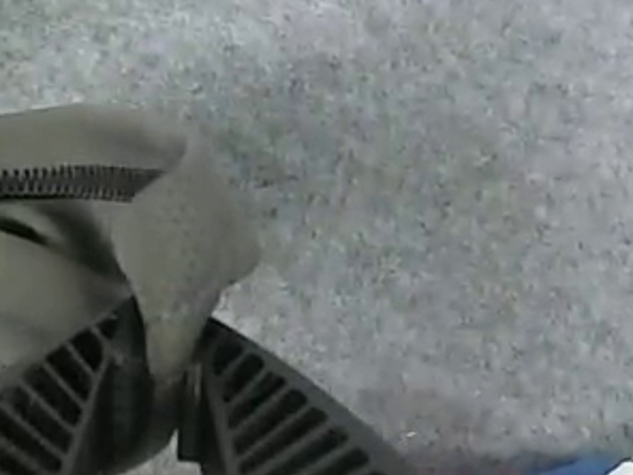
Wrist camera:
Q1. Say the depth of the spot at pixel <358, 80>. Answer in cm. A rough figure will do. Just the number.
A1. 36

Q2. Tell me how far it is between the spot at pixel <368, 28> and the spot at pixel <26, 7>. Answer in cm. A rough figure will do. Just the number.
A2. 13

Q3. Which of the two, the spot at pixel <214, 22> or the spot at pixel <569, 13>, is further from the camera?
A3. spot at pixel <569, 13>

Q4. Could you tell me how far apart the spot at pixel <257, 384> and the spot at pixel <569, 13> really are? Answer in cm. A rough figure will do. Just the number.
A4. 31

Q5. Between the spot at pixel <197, 108> and the spot at pixel <257, 384>, which is at greater depth?
A5. spot at pixel <197, 108>

Q6. Find the depth of the spot at pixel <26, 7>. Answer in cm. A rough figure will do. Just the number.
A6. 32

